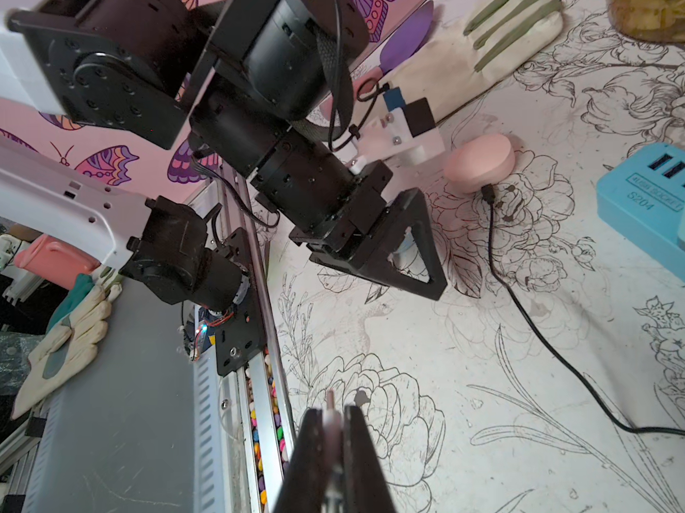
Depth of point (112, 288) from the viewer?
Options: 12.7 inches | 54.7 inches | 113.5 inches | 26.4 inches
26.4 inches
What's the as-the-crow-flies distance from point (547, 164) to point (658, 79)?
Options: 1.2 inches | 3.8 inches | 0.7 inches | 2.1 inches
3.8 inches
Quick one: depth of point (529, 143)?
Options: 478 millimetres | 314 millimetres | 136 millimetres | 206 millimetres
314 millimetres
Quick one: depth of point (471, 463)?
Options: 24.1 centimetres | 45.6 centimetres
24.1 centimetres
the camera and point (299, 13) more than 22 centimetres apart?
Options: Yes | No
No
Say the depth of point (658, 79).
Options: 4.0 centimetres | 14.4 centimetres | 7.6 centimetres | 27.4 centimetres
27.4 centimetres
